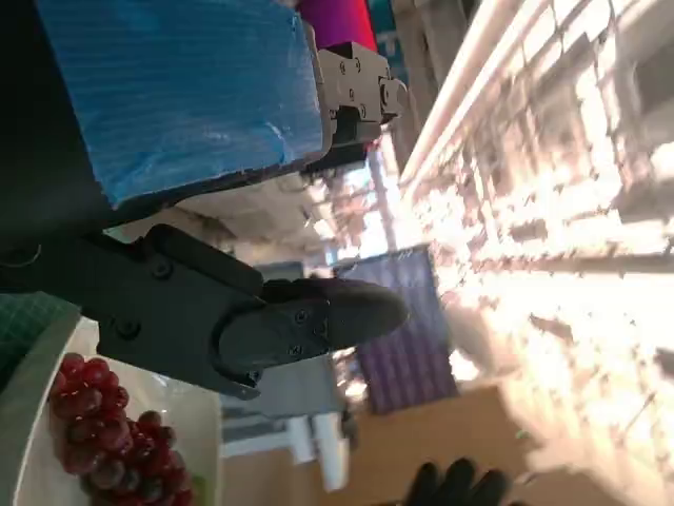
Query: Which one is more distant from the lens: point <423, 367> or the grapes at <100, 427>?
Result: Point <423, 367>
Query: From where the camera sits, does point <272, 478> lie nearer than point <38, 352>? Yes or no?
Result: No
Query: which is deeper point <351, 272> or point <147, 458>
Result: Point <351, 272>
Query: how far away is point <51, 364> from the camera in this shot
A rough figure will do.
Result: Around 0.24 m
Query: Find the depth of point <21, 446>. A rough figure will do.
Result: Around 0.21 m
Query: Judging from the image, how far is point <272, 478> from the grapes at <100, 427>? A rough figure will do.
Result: Around 1.76 m
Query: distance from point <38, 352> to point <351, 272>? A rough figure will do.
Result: Around 1.34 m
